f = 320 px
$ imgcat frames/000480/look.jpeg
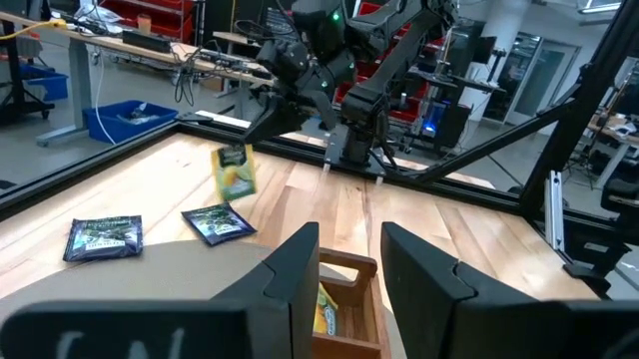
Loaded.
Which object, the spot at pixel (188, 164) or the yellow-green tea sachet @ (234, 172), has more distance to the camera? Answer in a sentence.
Depth comparison of the spot at pixel (188, 164) and the yellow-green tea sachet @ (234, 172): the farther is the spot at pixel (188, 164).

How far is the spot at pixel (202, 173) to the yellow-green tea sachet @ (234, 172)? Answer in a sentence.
As the crow flies, the spot at pixel (202, 173) to the yellow-green tea sachet @ (234, 172) is 108 mm.

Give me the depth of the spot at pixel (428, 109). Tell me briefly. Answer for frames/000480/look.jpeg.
The spot at pixel (428, 109) sits 3658 mm from the camera.

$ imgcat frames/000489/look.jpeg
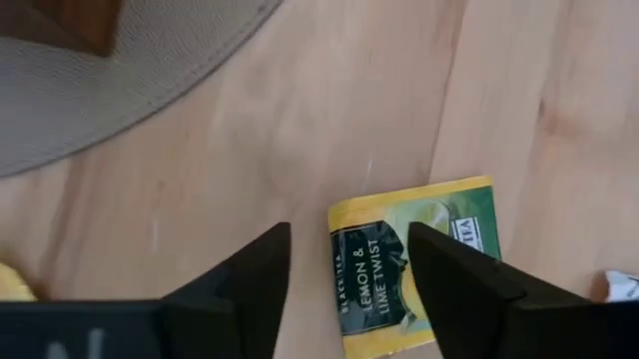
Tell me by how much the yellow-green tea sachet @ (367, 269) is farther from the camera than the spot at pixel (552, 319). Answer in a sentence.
The depth of the yellow-green tea sachet @ (367, 269) exceeds that of the spot at pixel (552, 319) by 83 mm.

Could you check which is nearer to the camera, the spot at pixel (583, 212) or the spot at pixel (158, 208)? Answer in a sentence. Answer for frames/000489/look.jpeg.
Measured from the camera, the closer of the spot at pixel (583, 212) and the spot at pixel (158, 208) is the spot at pixel (158, 208).

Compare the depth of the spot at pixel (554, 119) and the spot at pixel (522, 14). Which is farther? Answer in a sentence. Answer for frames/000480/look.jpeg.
Between the spot at pixel (522, 14) and the spot at pixel (554, 119), the one that lies farther from the camera is the spot at pixel (522, 14).

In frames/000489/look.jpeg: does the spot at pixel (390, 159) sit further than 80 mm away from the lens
Yep

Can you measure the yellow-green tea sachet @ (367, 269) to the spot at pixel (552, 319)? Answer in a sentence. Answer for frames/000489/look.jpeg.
The yellow-green tea sachet @ (367, 269) and the spot at pixel (552, 319) sit about 86 mm from each other.

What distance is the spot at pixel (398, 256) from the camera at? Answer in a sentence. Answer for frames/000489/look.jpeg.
The z-distance from the camera to the spot at pixel (398, 256) is 134 mm.

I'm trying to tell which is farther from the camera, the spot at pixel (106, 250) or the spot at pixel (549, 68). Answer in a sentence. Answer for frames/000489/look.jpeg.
Of the spot at pixel (106, 250) and the spot at pixel (549, 68), the one farther from the camera is the spot at pixel (549, 68).

